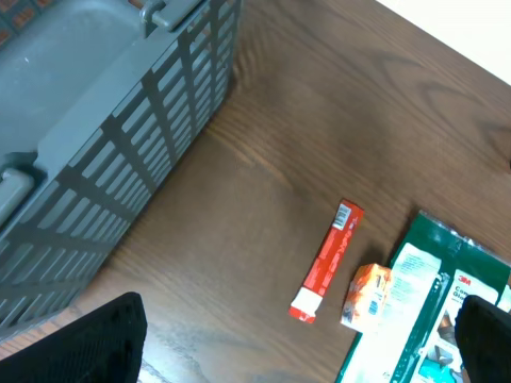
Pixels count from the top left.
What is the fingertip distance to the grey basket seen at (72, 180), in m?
0.178 m.

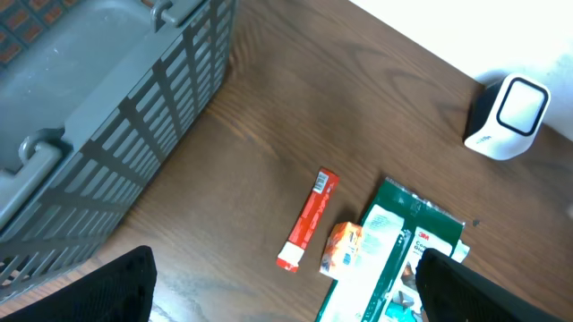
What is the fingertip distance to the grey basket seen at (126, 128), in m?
0.191 m.

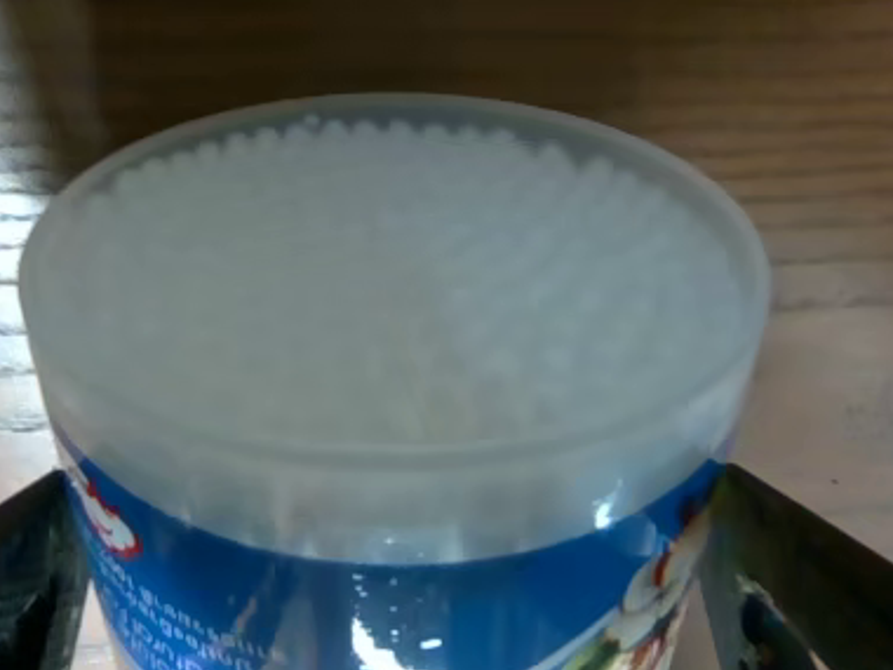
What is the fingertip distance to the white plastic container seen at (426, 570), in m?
0.026 m.

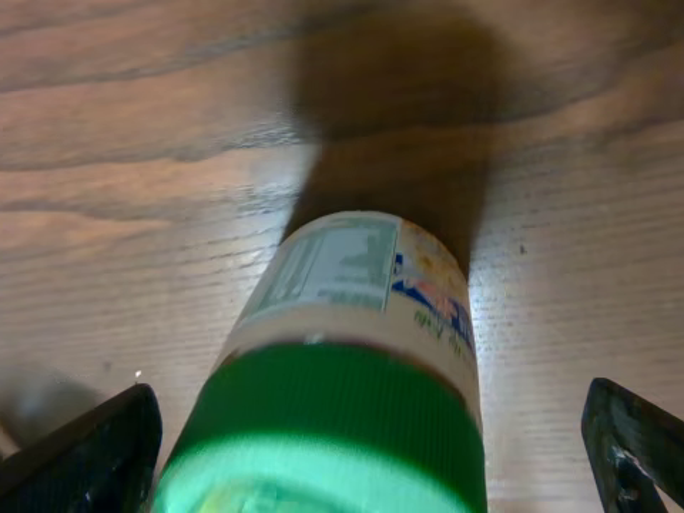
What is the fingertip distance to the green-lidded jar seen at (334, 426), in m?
0.020 m.

